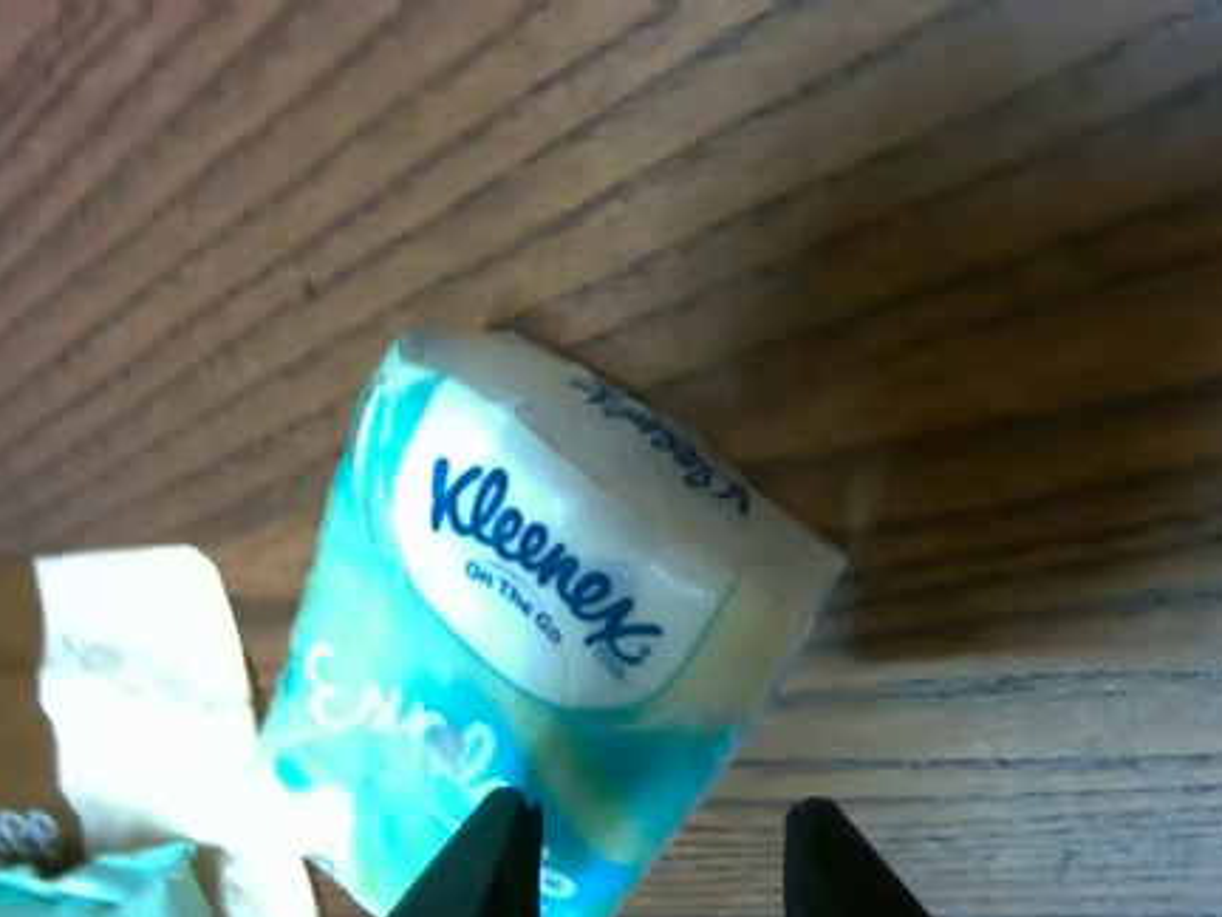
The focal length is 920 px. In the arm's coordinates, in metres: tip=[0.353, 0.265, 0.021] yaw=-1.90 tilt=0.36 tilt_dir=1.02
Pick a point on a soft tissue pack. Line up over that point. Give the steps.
Soft tissue pack: at (567, 590)
Where the gripper would land: (704, 807)
Gap right in the image ≈ -0.014 m
Gap up in the image ≈ 0.025 m
Image right, in the arm's axes = (cos(yaw), sin(yaw)) = (cos(-1.90), sin(-1.90)) = (-0.323, -0.946)
Image up, in the arm's axes = (-sin(yaw), cos(yaw)) = (0.946, -0.323)
Move = gap right * image right + gap up * image up = -0.014 * (-0.323, -0.946) + 0.025 * (0.946, -0.323) = (0.028, 0.005) m
Target = tip + move = (0.353, 0.265) + (0.028, 0.005) = (0.381, 0.270) m
Distance to move = sqrt(0.028^2 + 0.005^2) = 0.028 m
Lined up before moving (within 0.02 m)? 0.028 >= 0.02, so no
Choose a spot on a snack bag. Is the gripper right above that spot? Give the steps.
Snack bag: at (26, 720)
Where the gripper would land: (704, 807)
Gap right in the image ≈ -0.138 m
Gap up in the image ≈ -0.030 m (as if seen from straight overhead; perspective puts the point's pixel above the landing spot)
Image right, in the arm's axes = (cos(yaw), sin(yaw)) = (cos(-1.90), sin(-1.90)) = (-0.323, -0.946)
Image up, in the arm's axes = (-sin(yaw), cos(yaw)) = (0.946, -0.323)
Move = gap right * image right + gap up * image up = -0.138 * (-0.323, -0.946) + (-0.030) * (0.946, -0.323) = (0.016, 0.140) m
Target = tip + move = (0.353, 0.265) + (0.016, 0.140) = (0.369, 0.405) m
Distance to move = sqrt(0.016^2 + 0.140^2) = 0.141 m
Lined up (within 0.02 m)? 0.141 >= 0.02, so no
